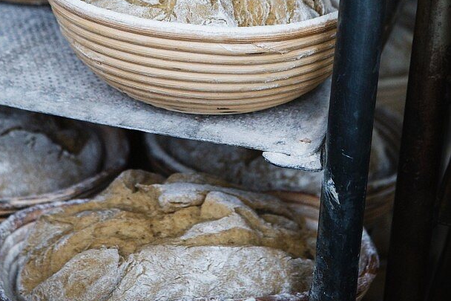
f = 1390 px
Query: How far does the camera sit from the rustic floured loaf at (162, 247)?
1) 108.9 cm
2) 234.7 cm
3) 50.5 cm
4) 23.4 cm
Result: 1
